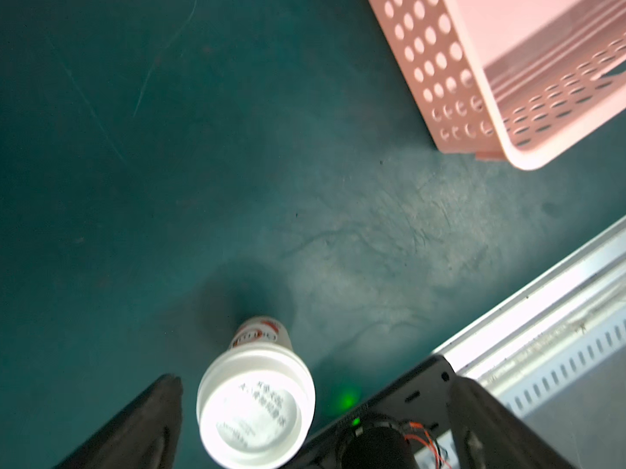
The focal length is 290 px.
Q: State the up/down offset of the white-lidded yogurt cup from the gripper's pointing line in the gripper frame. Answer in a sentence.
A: For the arm to point straight at the white-lidded yogurt cup, its up/down shift in the gripper's own frame is 6.6 centimetres down.
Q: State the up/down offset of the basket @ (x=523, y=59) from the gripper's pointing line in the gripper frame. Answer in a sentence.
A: For the arm to point straight at the basket, its up/down shift in the gripper's own frame is 9.8 centimetres up.
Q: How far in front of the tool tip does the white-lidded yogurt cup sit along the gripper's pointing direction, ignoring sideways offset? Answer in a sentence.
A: Only counting the approach direction, the white-lidded yogurt cup is forward of the fingertip plane by 4.7 centimetres.
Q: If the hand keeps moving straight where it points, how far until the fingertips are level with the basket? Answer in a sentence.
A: Projected onto the approach axis, the distance from the fingertips to the basket comes to 19.8 centimetres.
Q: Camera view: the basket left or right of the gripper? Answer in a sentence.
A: The side of the gripper that the basket is on is the right.
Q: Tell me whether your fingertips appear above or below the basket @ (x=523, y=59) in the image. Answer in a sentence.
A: The fingertips appear below the basket @ (x=523, y=59) in the image.
